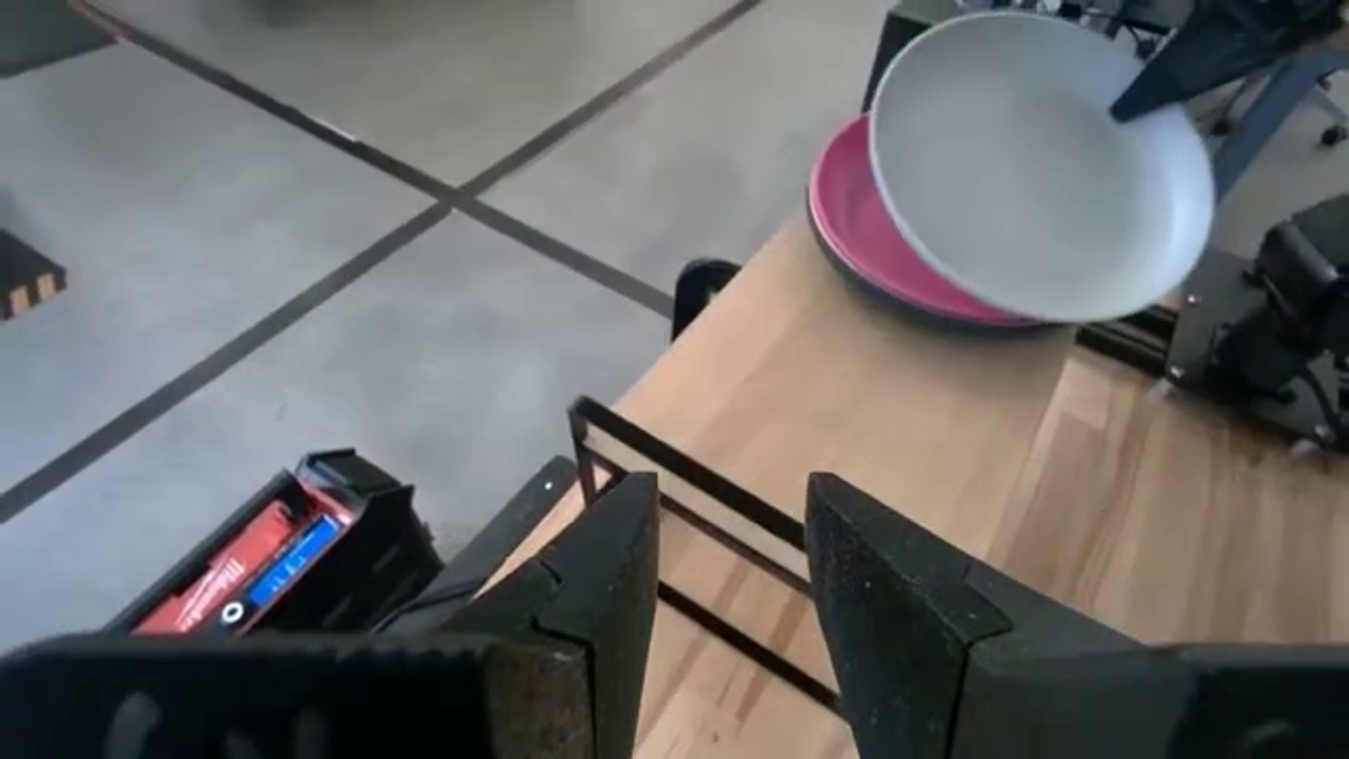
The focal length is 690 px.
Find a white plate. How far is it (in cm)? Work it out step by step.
Location: (1046, 199)
Edge pixels: (912, 42), (1164, 294)
Span in pixels = sqrt((1164 - 912)^2 + (294 - 42)^2) = 356 px
Real span: about 19.5 cm
Depth = focal length * real span / span in pixels = 690 * 19.5 / 356 = 37.8 cm
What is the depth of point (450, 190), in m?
2.107
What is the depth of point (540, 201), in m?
2.095
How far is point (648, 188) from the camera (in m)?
2.153
